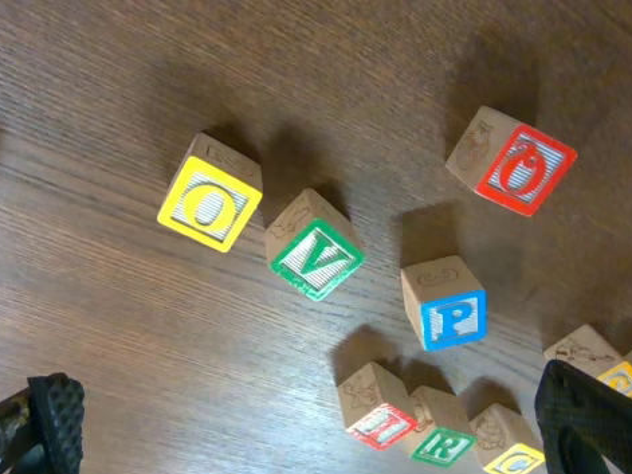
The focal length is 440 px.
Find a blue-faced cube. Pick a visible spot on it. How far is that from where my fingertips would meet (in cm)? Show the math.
Where the fingertips would meet: at (291, 396), depth ≈ 9.5 cm
Blue-faced cube: at (443, 289), depth ≈ 20.0 cm
Forward = object depth - fingertip depth = 20.0 - 9.5 = 10.5 cm
Right of the fingertips ≈ 6.8 cm
Down from the fingertips ≈ -1.2 cm
Total distance = √(forward² + right² + down²) = √(10.5² + 6.8² + (-1.2)²) = 12.6 cm
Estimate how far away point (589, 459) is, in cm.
7.4
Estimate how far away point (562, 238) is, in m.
0.220
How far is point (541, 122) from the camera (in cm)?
18.9
